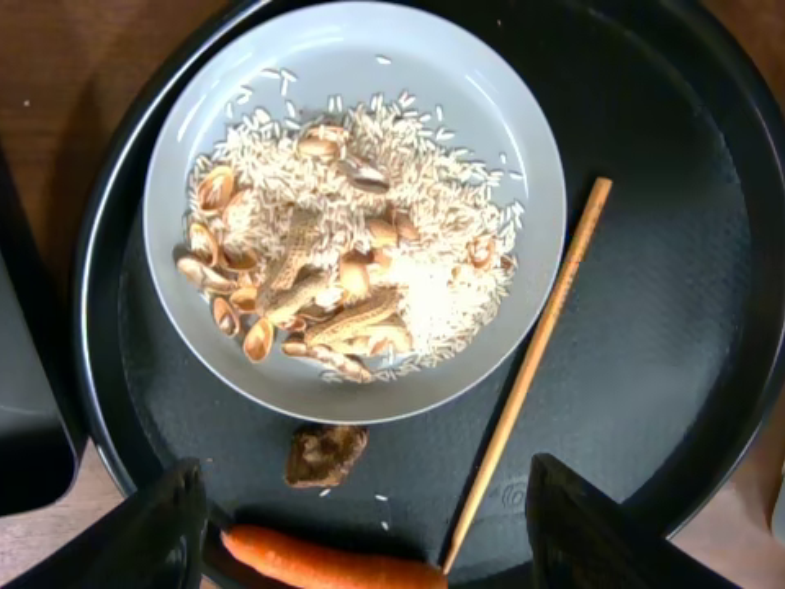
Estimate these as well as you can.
is the gripper right of the wooden stick @ (533, 360)
Answer yes or no. -> no
Give the lateral move that would center the gripper on the white plate @ (509, 131). -> 63 millimetres right
Where's the round black tray @ (664, 246) relative to the claw, left or right? -> right
How far is the round black tray @ (664, 246) in front of your fingers, counting only the gripper's forward direction? -> 189 millimetres
How far do I need to slide sideways to line up with the rice-and-pasta scraps @ (337, 262)? -> 14 millimetres left
